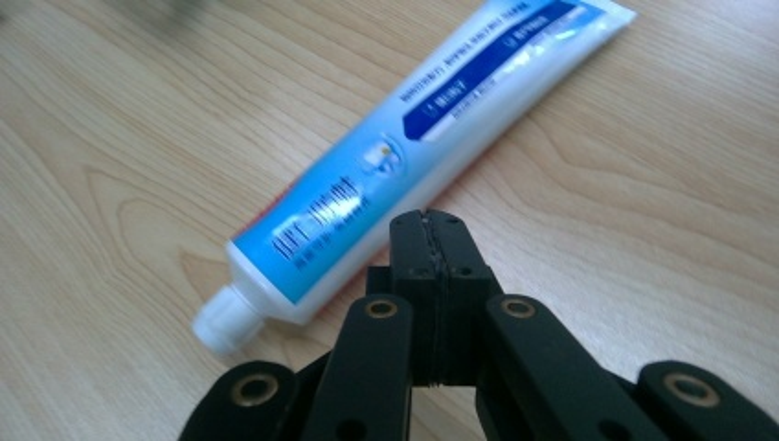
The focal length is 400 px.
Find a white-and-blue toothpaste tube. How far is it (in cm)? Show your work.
Pixel: (520, 43)
Edges: (364, 120), (434, 195)
Apparent size = sqrt((434 - 364)^2 + (195 - 120)^2) = 103 px
Physical size: about 3.6 cm
Distance from the camera = focal length * physical size / apparent size = 400 * 3.6 / 103 = 14.0 cm
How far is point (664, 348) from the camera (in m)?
0.13
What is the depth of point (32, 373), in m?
0.15
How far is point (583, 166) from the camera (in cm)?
15.6
